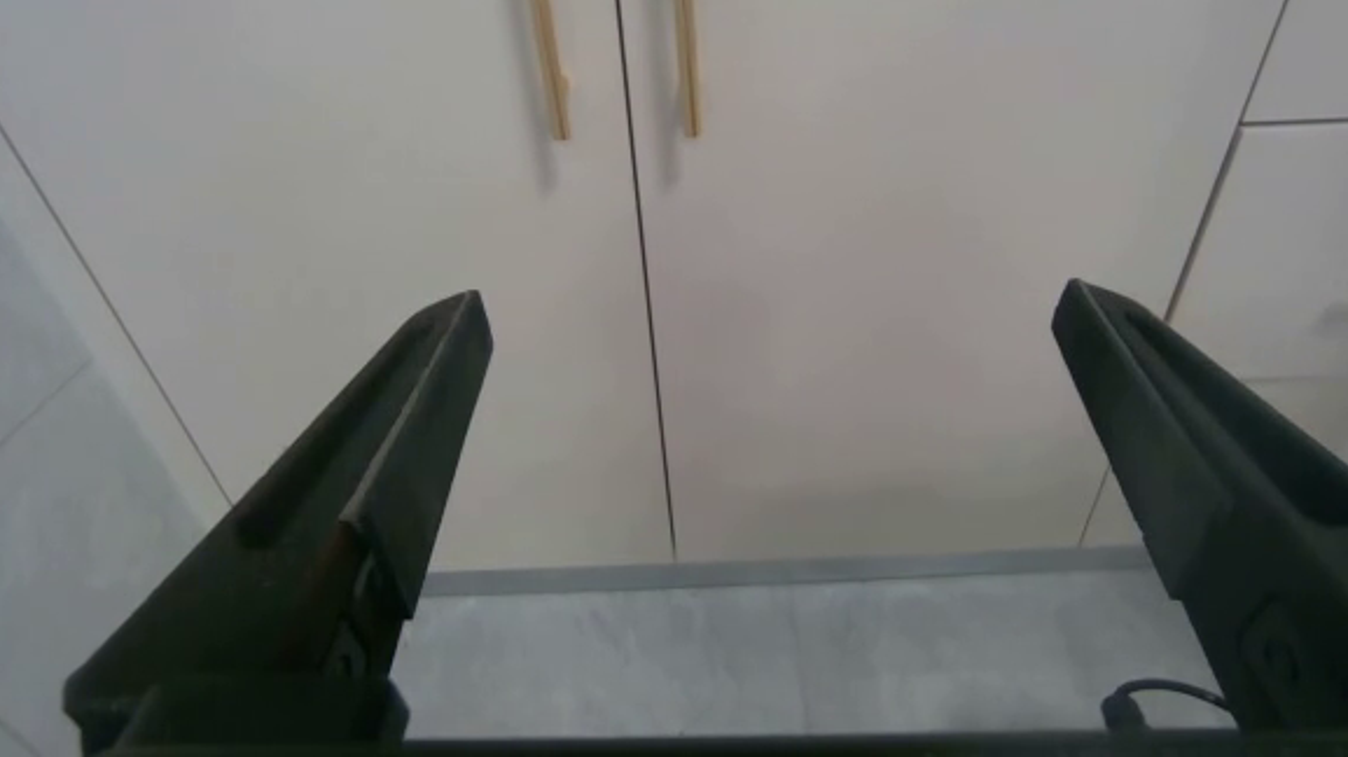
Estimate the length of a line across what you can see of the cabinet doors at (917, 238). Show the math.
Physical span ≈ 39.7 cm
Edge pixels: (648, 238), (1190, 238)
Span in pixels = 1190 − 648 = 542 px
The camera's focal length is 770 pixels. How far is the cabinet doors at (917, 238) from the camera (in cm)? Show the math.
Distance = focal length × physical span / span in pixels = 770 × 39.7 / 542 = 56.4 cm
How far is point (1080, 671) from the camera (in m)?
0.772
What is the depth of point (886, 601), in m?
0.837
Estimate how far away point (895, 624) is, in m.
0.816
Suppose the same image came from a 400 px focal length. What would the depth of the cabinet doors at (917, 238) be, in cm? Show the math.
Distance = focal length × physical span / span in pixels = 400 × 39.7 / 542 = 29.3 cm
